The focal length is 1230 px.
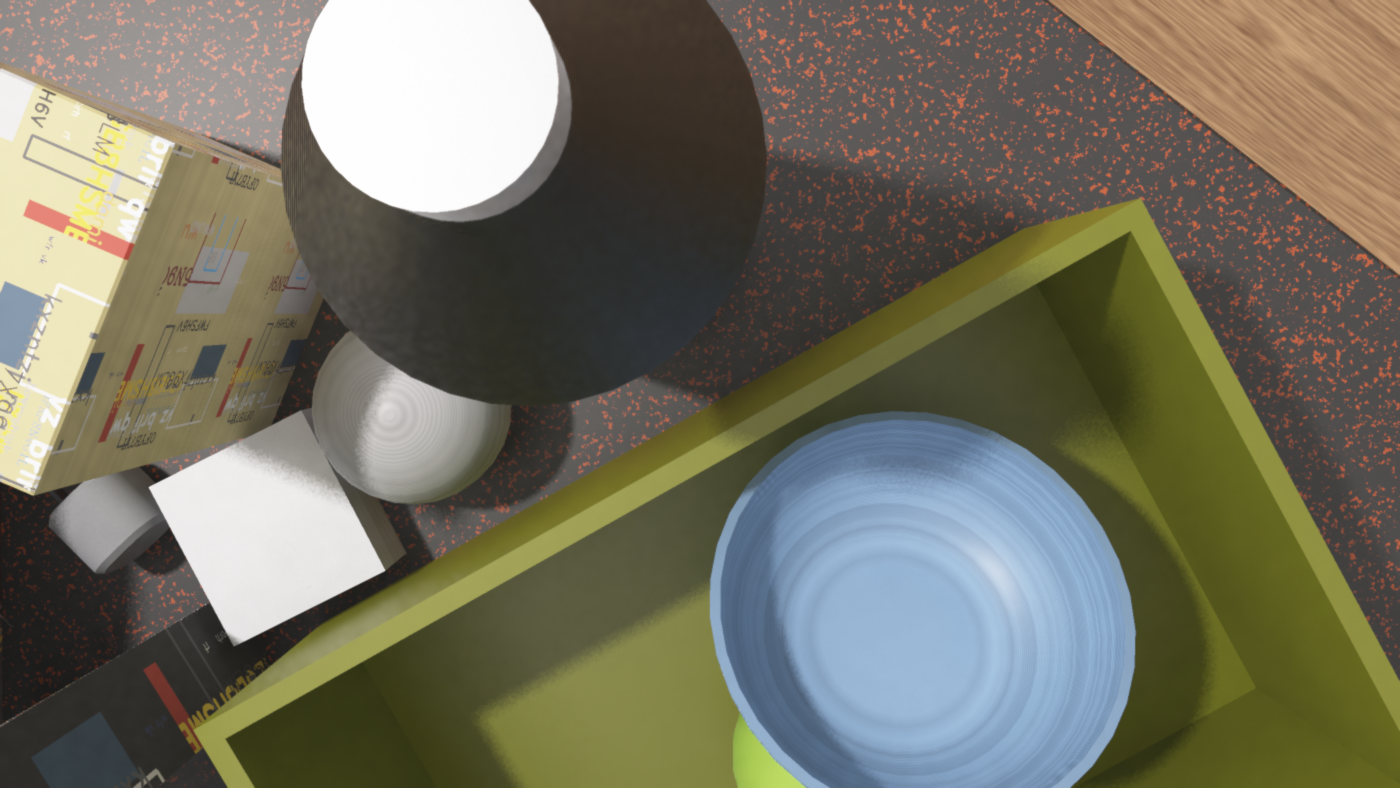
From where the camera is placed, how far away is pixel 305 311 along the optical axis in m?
0.441

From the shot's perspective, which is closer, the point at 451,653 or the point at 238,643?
the point at 238,643

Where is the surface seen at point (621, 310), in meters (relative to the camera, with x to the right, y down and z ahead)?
(-0.013, -0.014, 0.204)

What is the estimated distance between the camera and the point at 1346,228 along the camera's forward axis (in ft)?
3.972

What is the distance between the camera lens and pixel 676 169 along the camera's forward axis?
0.194m

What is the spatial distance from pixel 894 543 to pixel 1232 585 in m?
0.118

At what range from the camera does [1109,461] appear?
458 mm

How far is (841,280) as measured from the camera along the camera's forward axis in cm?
45.6

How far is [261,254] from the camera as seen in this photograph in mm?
375

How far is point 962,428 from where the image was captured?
1.290ft

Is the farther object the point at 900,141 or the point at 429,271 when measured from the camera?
the point at 900,141

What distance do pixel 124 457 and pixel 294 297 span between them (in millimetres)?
99

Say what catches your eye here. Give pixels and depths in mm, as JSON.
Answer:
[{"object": "plug", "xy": [109, 519], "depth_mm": 427}, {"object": "block", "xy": [274, 527], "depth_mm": 430}]

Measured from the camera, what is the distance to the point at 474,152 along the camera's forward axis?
14.5cm

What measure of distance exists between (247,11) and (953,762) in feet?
1.172

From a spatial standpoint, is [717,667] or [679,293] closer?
[679,293]

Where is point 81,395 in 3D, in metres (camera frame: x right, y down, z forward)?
(-0.150, 0.000, 0.298)

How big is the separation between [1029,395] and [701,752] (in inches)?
7.14
